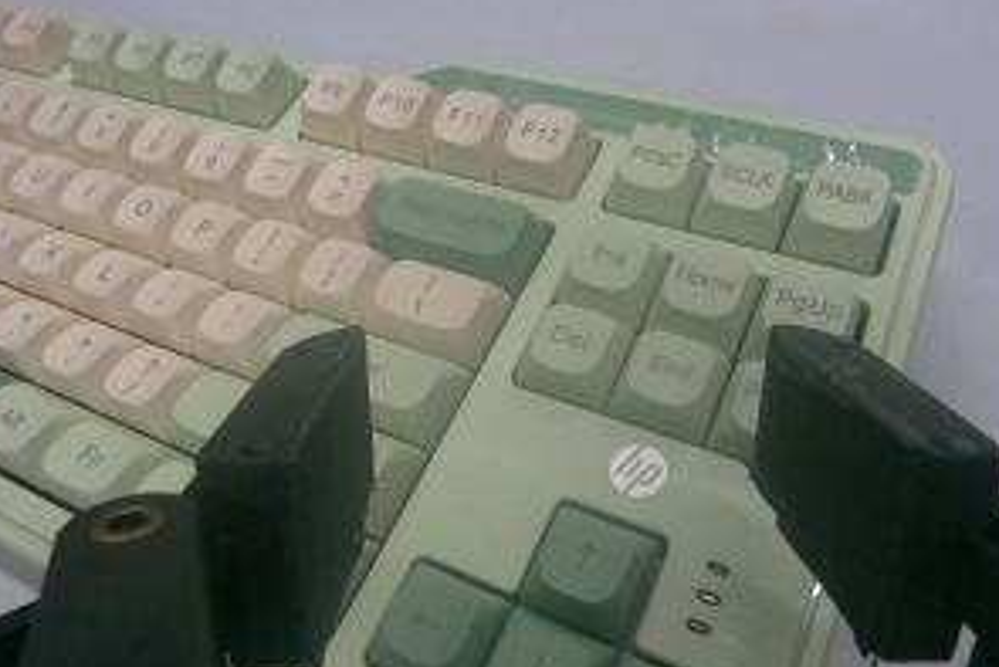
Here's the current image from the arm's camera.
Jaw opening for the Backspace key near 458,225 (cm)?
Maybe 1.7cm.
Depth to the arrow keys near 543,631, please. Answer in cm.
Approximately 11.1cm.
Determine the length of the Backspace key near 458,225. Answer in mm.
Roughly 37mm.
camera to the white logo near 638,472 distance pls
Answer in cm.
Roughly 12.7cm from the viewpoint.
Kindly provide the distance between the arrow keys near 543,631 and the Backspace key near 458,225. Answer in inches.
Roughly 3.3in.
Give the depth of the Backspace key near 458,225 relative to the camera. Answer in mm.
Depth: 153mm.
